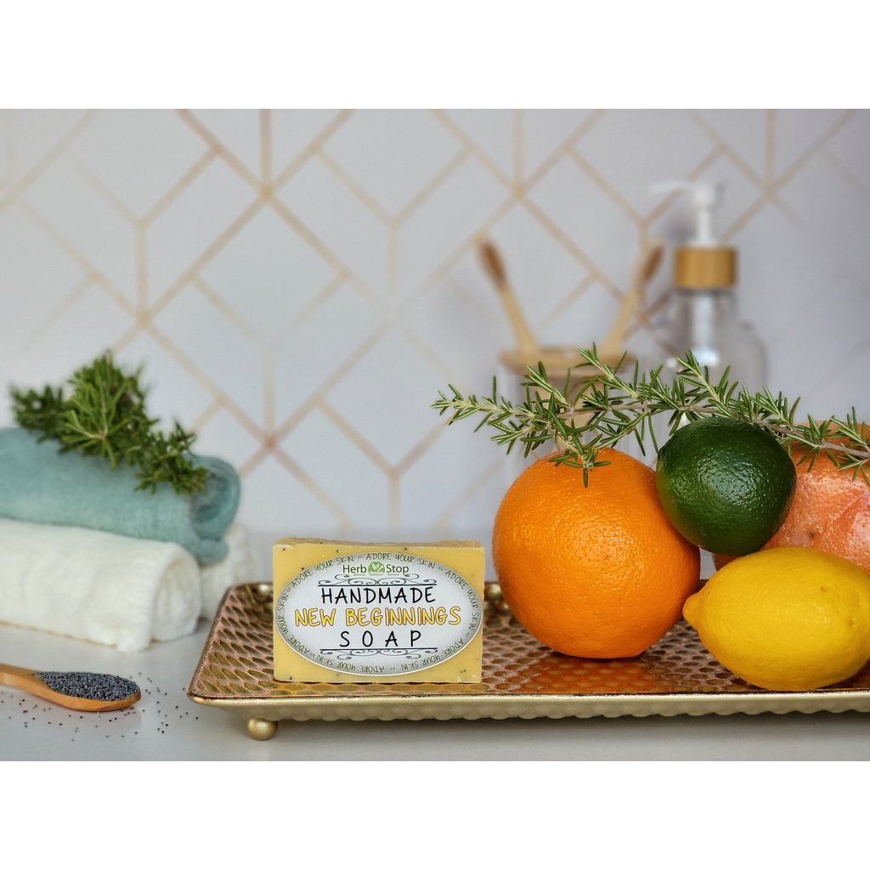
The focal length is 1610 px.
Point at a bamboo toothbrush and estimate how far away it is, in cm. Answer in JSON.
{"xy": [632, 298], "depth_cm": 99.4}
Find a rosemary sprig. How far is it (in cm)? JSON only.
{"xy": [110, 426], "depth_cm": 74.3}
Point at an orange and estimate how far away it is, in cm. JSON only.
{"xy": [591, 558], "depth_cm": 61.8}
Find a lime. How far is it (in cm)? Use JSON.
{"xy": [725, 484], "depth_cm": 60.6}
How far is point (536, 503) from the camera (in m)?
0.64
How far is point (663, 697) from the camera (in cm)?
60.3
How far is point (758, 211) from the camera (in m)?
1.04
